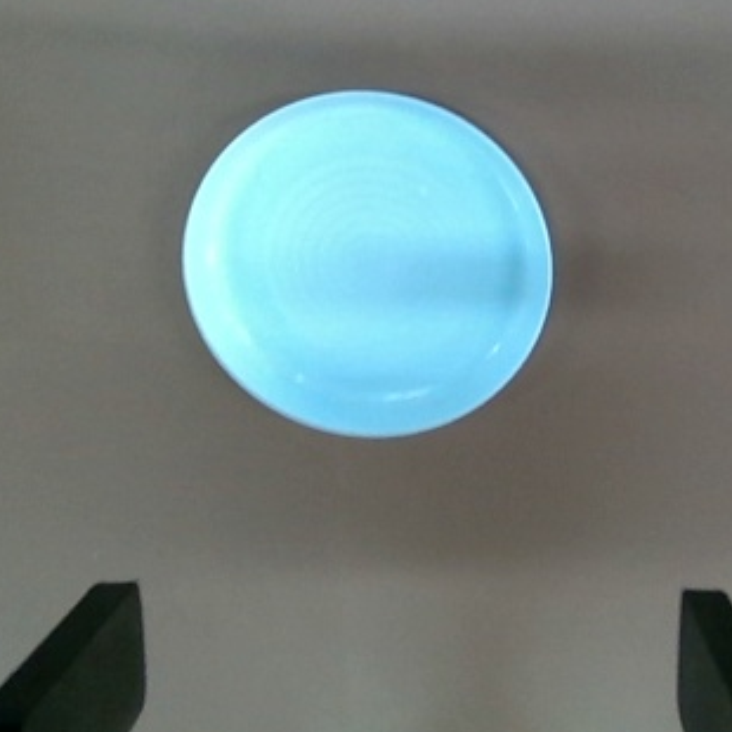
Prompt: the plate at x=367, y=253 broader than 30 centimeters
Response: no

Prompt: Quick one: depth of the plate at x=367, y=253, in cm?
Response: Depth: 47.2 centimeters.

